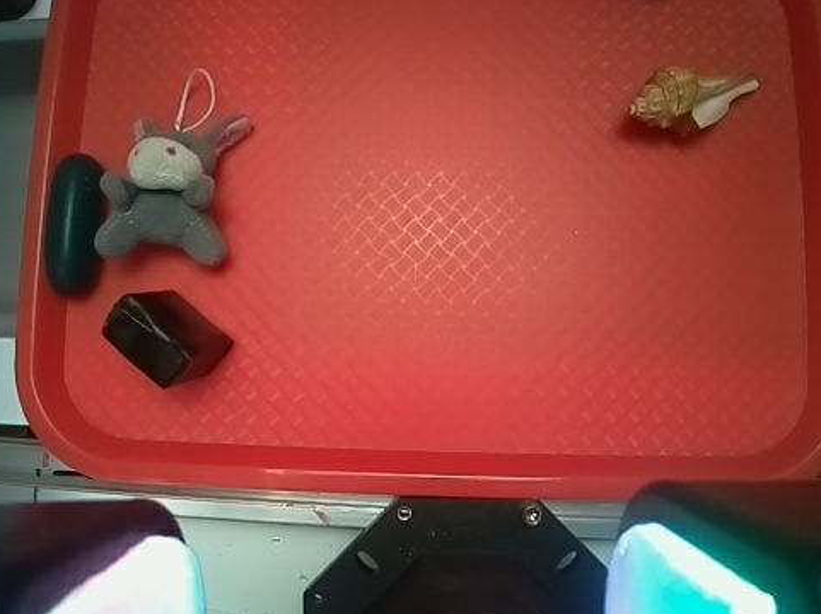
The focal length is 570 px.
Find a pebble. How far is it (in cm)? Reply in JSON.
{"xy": [75, 224], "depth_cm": 27.1}
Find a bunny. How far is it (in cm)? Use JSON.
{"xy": [168, 188], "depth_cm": 25.3}
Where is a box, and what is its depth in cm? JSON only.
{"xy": [168, 336], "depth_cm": 23.3}
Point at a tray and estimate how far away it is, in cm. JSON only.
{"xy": [446, 428], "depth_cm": 27.3}
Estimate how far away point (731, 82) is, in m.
0.26
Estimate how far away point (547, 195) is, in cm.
27.8
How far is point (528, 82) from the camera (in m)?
0.28
